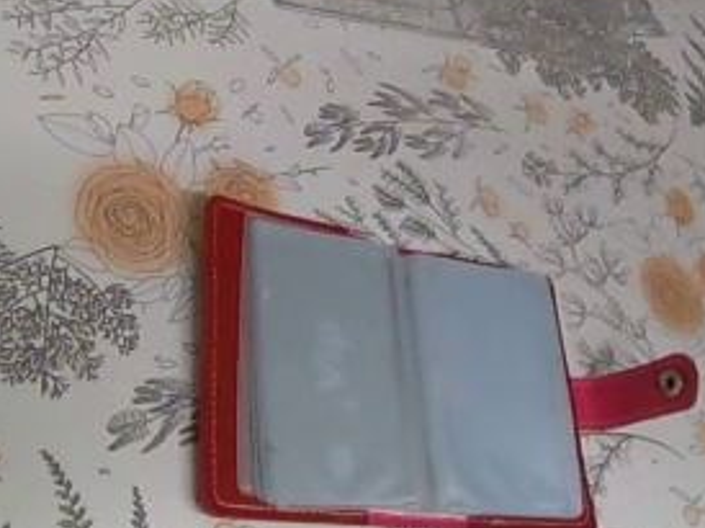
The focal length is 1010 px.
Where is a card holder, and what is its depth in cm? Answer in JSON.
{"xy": [397, 397], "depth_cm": 33.8}
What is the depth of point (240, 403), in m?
0.308
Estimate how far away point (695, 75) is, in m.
0.562
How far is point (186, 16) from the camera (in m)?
0.378
